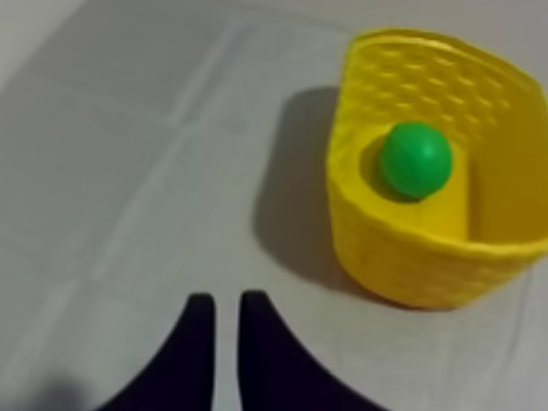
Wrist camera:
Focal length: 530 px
> Can you see the basket? True or false?
true
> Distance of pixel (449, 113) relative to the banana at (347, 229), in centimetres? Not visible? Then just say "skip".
skip
> Along the viewing direction, how far away is pixel (374, 256), in centimetres?
approx. 36.6 cm
